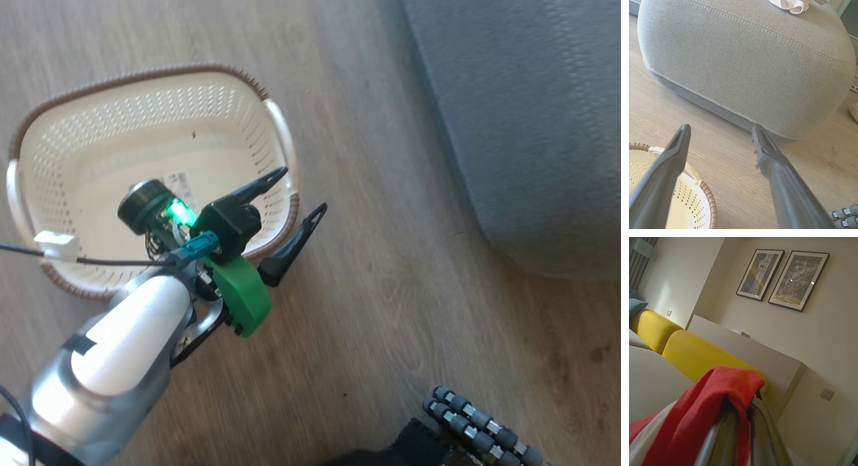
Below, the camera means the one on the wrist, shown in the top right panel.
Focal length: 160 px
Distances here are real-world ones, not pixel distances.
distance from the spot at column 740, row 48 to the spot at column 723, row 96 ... 138mm.
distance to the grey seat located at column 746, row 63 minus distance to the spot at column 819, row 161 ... -240mm.
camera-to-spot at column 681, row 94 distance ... 504mm.
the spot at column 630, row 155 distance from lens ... 267mm.
